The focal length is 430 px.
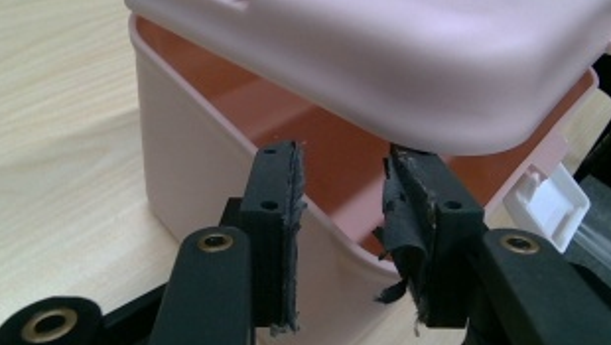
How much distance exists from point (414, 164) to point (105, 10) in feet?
1.225

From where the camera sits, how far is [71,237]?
23.9 centimetres

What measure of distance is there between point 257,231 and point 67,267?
7.73 inches

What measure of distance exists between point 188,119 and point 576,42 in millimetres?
134

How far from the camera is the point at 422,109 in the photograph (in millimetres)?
89

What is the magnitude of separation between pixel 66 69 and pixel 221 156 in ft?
0.735

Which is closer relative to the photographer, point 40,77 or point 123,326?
point 123,326

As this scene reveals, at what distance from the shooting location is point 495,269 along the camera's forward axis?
0.065m

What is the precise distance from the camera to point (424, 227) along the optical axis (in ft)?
0.260

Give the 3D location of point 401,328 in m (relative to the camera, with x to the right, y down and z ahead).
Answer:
(0.056, 0.092, 0.255)

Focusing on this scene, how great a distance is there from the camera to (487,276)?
67mm

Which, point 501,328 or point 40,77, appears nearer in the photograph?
point 501,328

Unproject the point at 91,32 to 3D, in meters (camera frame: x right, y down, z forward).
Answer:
(-0.177, -0.116, 0.349)

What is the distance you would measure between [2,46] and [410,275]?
35.8 centimetres

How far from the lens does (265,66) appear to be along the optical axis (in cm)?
11.7

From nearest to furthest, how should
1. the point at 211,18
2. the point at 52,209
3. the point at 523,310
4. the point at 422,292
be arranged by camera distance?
the point at 523,310, the point at 422,292, the point at 211,18, the point at 52,209

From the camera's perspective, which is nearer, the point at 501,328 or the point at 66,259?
the point at 501,328

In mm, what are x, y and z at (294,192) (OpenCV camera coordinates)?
(-2, 4, 92)

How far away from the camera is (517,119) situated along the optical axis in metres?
0.090

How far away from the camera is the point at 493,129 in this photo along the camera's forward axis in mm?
89

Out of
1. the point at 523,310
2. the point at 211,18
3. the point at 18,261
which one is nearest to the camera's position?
the point at 523,310

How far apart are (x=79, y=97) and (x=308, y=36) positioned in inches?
10.32

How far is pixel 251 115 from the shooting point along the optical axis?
0.306 meters
